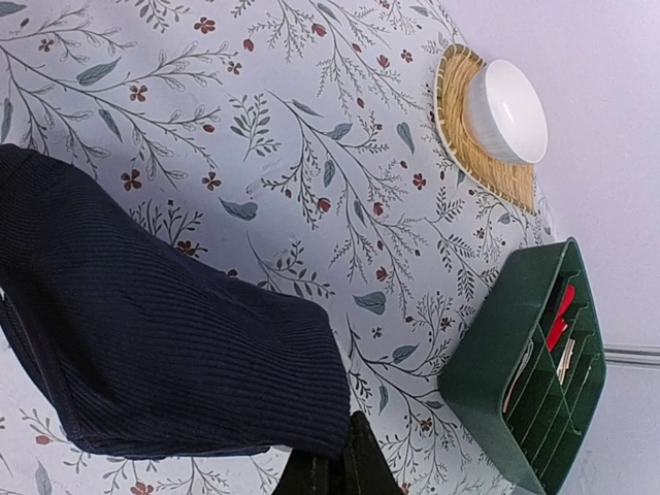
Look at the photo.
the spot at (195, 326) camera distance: 0.09 metres
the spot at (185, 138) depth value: 0.22 metres
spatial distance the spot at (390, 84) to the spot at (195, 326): 0.30 metres
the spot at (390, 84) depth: 0.32 metres
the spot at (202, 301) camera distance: 0.10 metres
